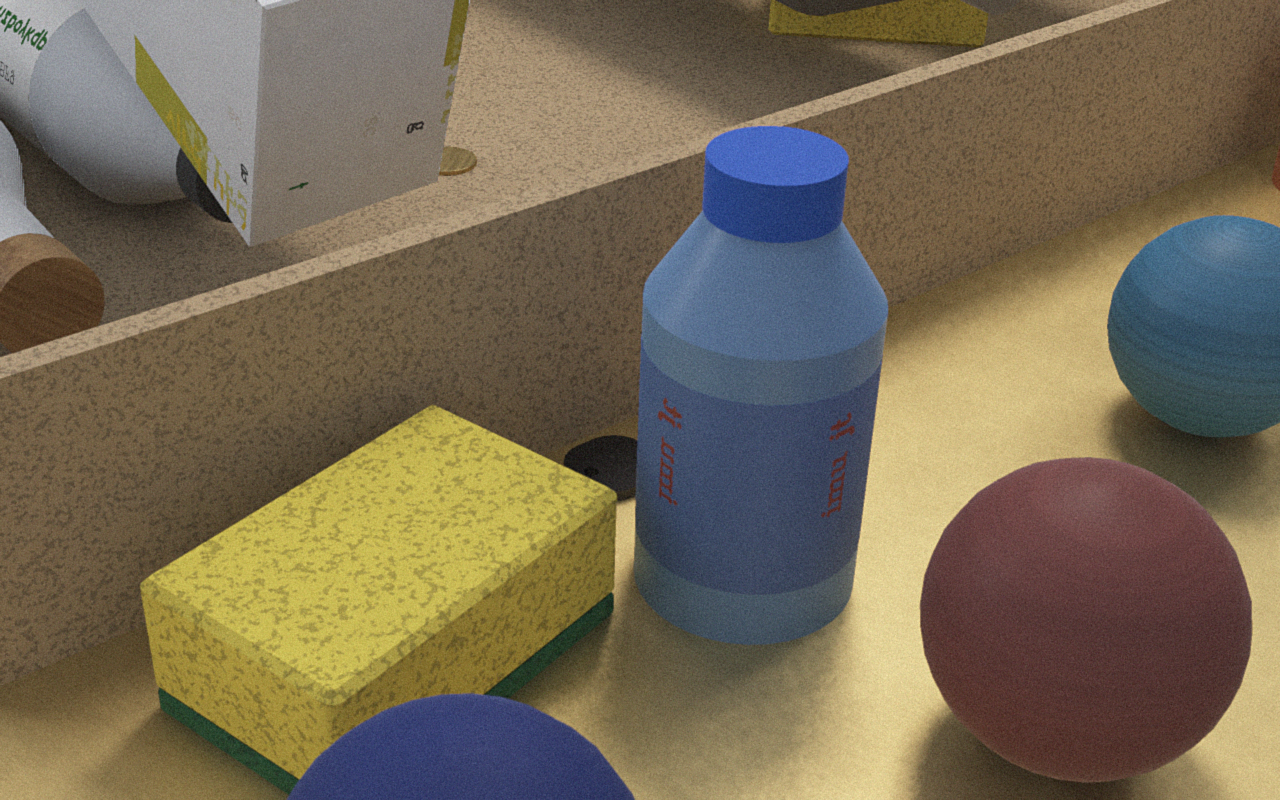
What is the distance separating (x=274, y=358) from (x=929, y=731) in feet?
0.551

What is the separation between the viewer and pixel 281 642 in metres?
0.329

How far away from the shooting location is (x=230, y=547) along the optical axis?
1.162ft

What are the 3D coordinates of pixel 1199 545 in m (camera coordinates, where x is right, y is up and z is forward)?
(0.109, -0.028, 0.324)

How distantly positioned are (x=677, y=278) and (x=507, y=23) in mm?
391

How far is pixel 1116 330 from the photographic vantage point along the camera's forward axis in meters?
0.455

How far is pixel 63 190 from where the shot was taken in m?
0.570

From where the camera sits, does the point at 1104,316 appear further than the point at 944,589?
Yes

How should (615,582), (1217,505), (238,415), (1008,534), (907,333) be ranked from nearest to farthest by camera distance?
1. (1008,534)
2. (238,415)
3. (615,582)
4. (1217,505)
5. (907,333)

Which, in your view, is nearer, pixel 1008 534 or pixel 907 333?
pixel 1008 534

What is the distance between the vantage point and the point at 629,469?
1.444ft

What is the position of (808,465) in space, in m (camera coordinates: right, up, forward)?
(0.037, -0.014, 0.362)

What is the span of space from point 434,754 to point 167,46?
0.907ft

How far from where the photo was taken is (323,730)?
0.322 m

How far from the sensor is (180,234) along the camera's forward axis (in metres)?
0.545

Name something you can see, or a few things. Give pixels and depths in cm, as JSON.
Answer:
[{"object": "sponge", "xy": [380, 592], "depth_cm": 34.3}]

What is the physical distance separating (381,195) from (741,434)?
181mm

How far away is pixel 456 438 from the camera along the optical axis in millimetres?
391
